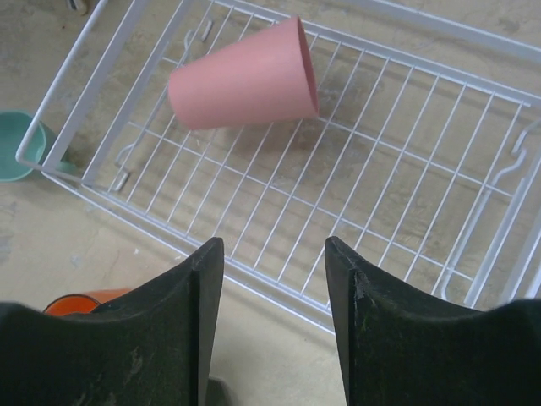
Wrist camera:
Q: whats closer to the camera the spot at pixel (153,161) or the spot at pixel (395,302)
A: the spot at pixel (395,302)
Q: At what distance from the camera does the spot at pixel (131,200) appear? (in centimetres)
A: 41.2 centimeters
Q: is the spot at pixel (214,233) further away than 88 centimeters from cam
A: no
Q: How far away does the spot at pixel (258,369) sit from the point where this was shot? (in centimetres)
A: 35.6 centimeters
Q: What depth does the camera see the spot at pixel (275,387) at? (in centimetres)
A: 35.0 centimeters
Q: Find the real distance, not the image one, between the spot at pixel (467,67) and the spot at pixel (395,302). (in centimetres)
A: 38.5 centimeters
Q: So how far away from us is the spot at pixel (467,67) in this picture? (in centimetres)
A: 36.3 centimeters
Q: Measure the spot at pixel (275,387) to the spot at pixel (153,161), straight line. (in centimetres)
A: 29.8 centimeters
